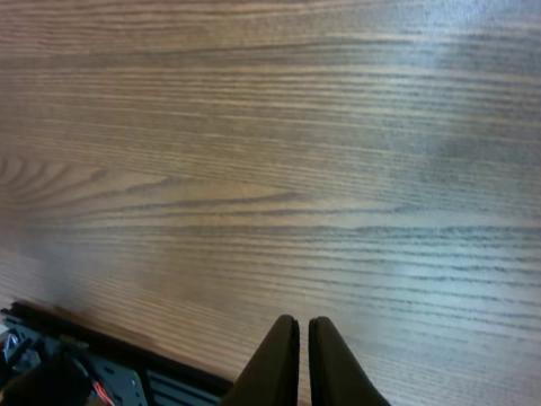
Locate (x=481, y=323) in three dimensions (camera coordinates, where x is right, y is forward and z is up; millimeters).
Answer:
(130, 213, -74)

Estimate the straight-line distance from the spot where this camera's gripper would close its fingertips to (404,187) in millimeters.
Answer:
138

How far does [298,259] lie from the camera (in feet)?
0.86

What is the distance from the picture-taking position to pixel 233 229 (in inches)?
11.04

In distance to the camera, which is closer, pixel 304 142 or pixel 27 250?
pixel 304 142

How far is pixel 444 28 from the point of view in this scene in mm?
167

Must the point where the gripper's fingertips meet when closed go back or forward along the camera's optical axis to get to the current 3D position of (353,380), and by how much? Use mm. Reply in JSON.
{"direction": "back", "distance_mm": 35}

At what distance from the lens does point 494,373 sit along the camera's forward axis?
0.22 metres

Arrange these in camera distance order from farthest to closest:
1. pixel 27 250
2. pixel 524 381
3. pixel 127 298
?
pixel 27 250, pixel 127 298, pixel 524 381

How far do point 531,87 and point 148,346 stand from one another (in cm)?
40.7

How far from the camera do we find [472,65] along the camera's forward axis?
167 millimetres

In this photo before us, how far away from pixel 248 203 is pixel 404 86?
13.1 centimetres

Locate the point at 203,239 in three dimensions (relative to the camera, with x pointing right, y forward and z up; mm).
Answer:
(-53, 300, -29)

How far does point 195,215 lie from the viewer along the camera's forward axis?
0.29 metres

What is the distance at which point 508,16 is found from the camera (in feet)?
0.50

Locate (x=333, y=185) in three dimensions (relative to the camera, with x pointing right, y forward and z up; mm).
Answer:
(40, 227, 11)

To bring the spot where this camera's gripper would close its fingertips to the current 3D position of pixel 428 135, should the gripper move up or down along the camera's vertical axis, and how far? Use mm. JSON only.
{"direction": "up", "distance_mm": 70}

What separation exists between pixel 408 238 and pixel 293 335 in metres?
0.15

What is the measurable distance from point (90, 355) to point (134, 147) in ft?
0.84

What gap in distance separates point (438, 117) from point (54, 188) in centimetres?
35.1

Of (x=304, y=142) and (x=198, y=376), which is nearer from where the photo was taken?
(x=304, y=142)

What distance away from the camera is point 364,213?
0.22 meters

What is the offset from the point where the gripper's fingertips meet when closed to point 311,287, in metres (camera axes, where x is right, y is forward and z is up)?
(0.022, 0.171, -0.027)

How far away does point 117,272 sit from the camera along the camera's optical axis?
375mm

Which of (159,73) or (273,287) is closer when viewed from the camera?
(159,73)

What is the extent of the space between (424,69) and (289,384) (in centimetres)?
16.7

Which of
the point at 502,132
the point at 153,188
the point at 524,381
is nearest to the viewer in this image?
the point at 502,132
